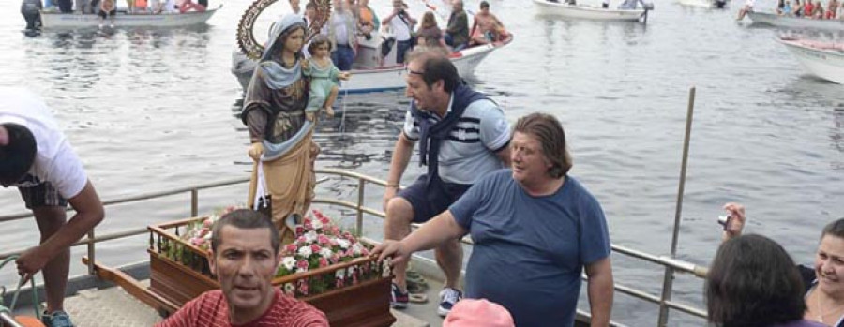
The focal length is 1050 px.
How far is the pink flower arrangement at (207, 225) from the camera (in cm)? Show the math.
Edges: (233, 205), (202, 248)
True size ≈ 31.3 cm
Apparent size = √((233 − 202)² + (248 − 205)²) = 53 px
Depth = focal length × true size ÷ apparent size = 1050 × 31.3 ÷ 53 = 620.1 cm
